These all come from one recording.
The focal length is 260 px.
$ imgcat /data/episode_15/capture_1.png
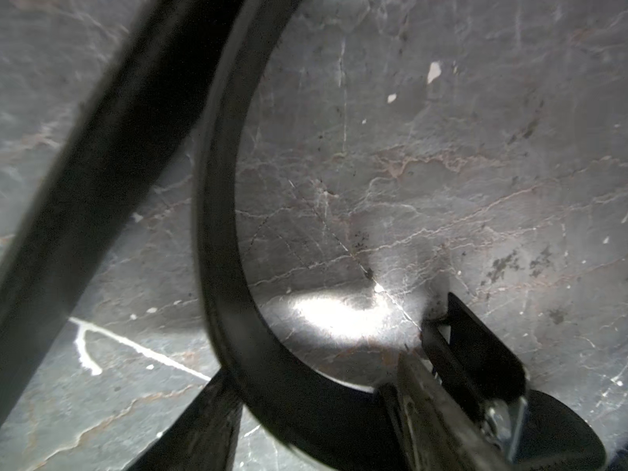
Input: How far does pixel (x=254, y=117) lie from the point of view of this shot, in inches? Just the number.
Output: 3.4
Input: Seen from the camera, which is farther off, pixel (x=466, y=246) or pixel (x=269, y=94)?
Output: pixel (x=466, y=246)
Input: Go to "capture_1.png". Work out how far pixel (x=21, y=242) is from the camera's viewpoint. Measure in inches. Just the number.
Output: 3.3
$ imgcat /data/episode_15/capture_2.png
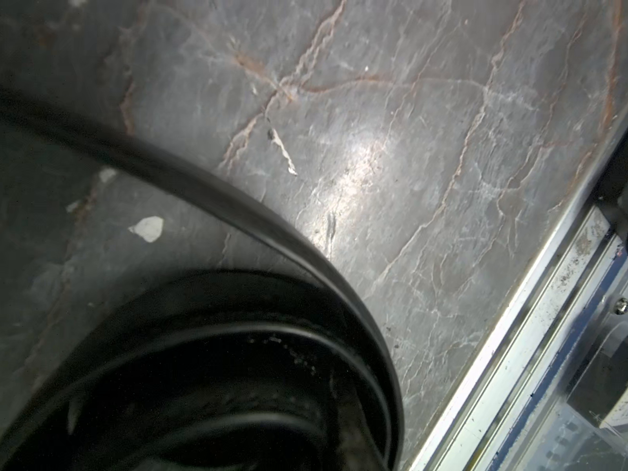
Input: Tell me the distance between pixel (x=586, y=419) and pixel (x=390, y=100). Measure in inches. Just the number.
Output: 7.8
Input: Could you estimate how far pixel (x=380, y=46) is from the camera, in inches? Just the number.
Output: 3.4
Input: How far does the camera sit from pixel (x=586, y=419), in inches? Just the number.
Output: 5.7
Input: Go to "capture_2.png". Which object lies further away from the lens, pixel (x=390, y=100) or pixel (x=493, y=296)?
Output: pixel (x=493, y=296)
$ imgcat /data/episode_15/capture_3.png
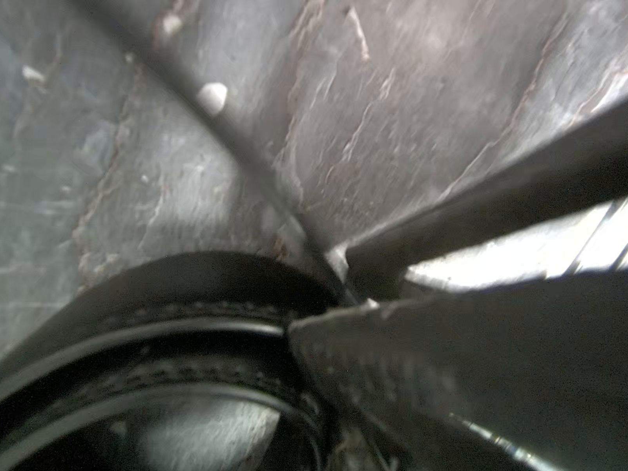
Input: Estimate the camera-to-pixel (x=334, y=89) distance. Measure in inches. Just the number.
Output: 3.0
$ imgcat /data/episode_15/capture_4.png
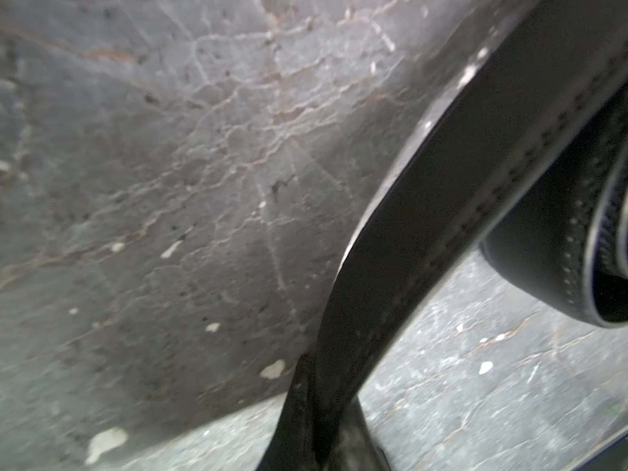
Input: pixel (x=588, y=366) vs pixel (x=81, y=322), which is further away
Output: pixel (x=588, y=366)
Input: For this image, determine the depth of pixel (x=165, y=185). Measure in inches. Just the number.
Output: 2.6
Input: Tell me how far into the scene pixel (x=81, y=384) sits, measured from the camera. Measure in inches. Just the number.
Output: 2.9
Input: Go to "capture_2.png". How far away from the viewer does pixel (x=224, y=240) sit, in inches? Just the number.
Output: 3.4
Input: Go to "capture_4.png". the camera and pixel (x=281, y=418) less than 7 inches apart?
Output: Yep.
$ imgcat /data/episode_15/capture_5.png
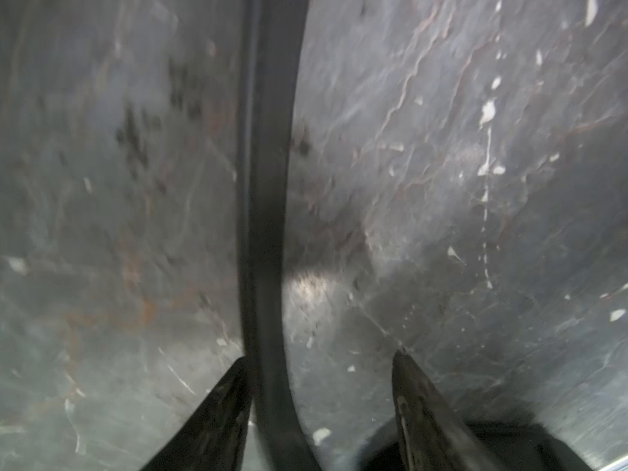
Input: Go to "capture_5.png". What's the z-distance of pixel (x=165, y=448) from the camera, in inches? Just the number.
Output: 2.6
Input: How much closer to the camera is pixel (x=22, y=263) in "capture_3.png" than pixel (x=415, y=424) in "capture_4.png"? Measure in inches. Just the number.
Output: 2.4
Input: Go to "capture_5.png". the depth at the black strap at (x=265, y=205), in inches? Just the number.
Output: 3.4
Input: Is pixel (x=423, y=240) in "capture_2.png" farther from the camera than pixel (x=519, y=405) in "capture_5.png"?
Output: Nope.
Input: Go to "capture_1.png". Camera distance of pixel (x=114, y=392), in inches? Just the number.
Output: 4.4
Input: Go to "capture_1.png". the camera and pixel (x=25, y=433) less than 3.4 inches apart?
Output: Nope.
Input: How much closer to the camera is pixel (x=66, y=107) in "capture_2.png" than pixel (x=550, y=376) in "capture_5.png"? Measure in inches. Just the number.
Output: 2.8
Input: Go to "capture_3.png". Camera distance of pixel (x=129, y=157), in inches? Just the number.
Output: 2.6
